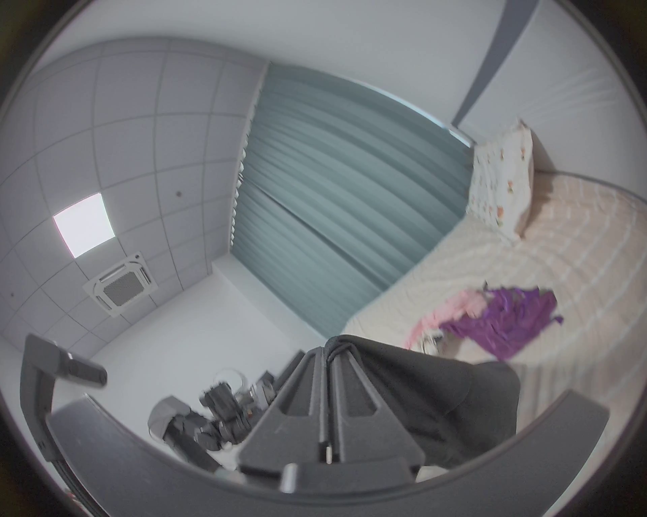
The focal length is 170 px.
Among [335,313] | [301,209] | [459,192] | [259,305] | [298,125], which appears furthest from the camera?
[259,305]

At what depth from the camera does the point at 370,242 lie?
5.907 ft

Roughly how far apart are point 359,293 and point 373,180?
1.356 m

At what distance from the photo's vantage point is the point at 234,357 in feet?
8.372

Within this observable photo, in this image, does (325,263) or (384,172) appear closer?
(384,172)

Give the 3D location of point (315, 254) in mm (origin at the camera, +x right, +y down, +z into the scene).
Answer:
(-90, -57, 2260)

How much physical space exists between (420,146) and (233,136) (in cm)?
215.2

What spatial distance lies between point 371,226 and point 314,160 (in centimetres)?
92.2

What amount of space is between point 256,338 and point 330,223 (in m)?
2.448

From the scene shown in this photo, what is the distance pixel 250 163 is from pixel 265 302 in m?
2.328

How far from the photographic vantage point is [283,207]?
218.0cm

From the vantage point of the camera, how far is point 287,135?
1682mm

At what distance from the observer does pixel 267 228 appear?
2.511 m

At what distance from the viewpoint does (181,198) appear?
177.4 cm

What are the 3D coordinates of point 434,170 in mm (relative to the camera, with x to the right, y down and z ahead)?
(923, -737, 1202)

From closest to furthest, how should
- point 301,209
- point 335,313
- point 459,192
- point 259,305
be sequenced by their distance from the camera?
point 459,192, point 301,209, point 335,313, point 259,305

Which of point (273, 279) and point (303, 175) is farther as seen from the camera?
point (273, 279)

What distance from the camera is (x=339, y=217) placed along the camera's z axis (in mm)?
1853

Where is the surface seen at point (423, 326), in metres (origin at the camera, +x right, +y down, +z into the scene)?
(0.352, 0.238, 0.538)

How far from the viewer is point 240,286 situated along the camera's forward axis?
3.085m

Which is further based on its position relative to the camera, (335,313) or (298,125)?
(335,313)

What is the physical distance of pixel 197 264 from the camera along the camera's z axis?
281.1 cm

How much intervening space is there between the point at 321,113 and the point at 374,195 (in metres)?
0.971
